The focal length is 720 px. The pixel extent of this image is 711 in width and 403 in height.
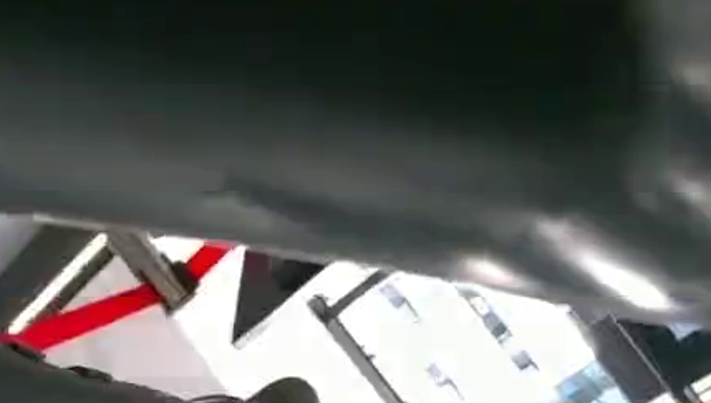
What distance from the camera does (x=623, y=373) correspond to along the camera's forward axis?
3.817m

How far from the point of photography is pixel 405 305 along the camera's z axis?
163.49 inches

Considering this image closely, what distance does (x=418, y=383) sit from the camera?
163.80 inches

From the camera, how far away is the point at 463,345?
13.393 ft

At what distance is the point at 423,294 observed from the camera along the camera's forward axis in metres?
4.123

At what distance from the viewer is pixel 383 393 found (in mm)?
3976

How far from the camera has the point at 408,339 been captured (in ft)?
13.641

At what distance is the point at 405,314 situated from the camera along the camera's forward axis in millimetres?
4155
